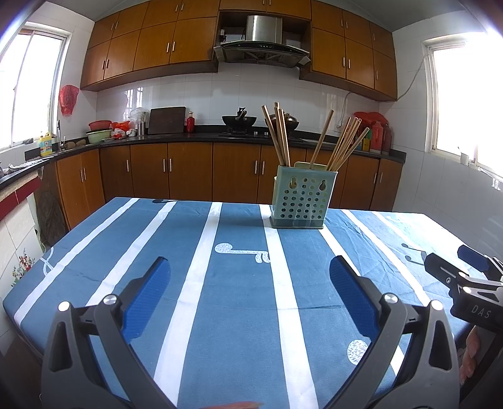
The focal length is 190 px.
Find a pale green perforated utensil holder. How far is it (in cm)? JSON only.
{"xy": [302, 191], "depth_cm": 40.0}
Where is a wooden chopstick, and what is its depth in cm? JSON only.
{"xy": [282, 161], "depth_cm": 36.9}
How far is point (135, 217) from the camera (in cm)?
41.5
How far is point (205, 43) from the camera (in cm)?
124.1
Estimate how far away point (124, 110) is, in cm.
172.7
